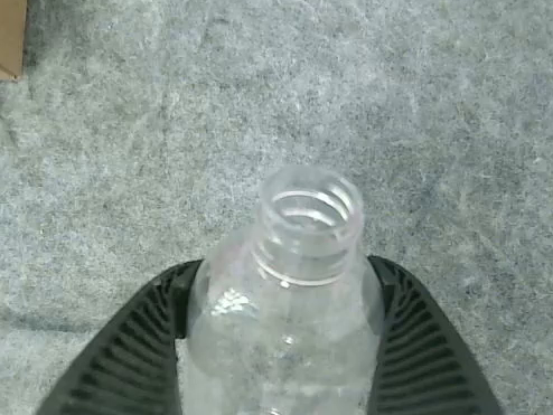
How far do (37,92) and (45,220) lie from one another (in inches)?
1.95

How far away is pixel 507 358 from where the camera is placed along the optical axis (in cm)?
18.5

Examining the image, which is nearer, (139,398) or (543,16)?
(139,398)

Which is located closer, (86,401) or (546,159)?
(86,401)

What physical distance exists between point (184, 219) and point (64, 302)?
54mm

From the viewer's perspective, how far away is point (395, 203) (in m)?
0.189

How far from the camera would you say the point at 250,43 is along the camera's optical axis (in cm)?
19.5

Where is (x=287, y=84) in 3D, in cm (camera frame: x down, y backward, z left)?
(-4.8, -19.4, -0.4)

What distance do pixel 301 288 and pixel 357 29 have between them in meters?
0.120

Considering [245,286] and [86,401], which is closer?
[86,401]

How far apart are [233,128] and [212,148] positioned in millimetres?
11

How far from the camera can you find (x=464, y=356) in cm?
9.3

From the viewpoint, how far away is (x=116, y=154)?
0.643ft

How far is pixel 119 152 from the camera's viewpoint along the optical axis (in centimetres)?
19.6

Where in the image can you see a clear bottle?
[286, 313]

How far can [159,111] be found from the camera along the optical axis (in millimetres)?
196

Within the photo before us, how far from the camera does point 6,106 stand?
0.199m

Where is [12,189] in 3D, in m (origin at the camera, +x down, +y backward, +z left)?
(-0.007, -0.198, 0.099)
